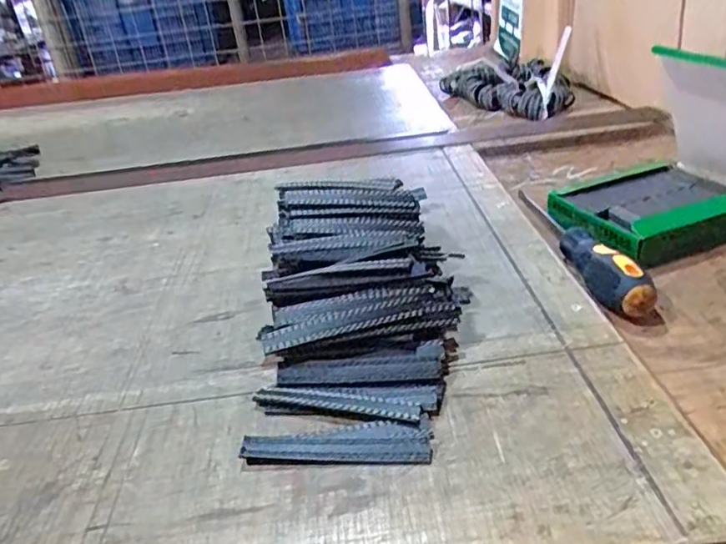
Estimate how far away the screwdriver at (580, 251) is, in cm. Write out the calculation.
Opposite edges: (520, 196), (652, 280)
Actual size across the line of sight ≈ 11.9 cm
Size in the image = sqrt((652 - 520)^2 + (280 - 196)^2) = 156 px
Focal length ≈ 590 px
Depth = focal length * actual size / size in the image = 590 * 11.9 / 156 = 45.0 cm
